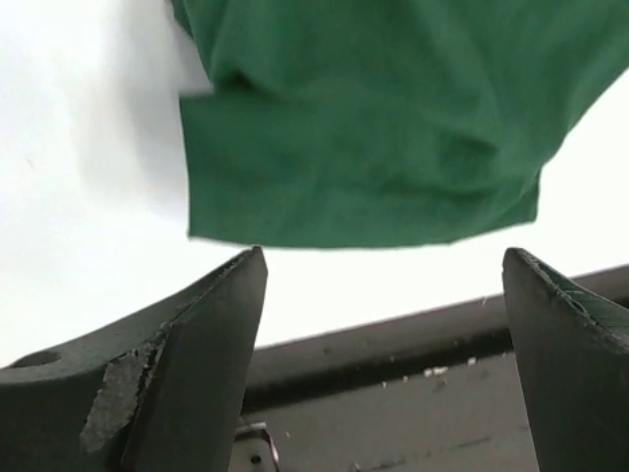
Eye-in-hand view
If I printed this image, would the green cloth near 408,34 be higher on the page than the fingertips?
Yes.
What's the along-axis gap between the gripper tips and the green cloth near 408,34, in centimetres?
11.9 cm.
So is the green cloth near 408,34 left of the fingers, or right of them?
Right.
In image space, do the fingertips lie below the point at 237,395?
No.
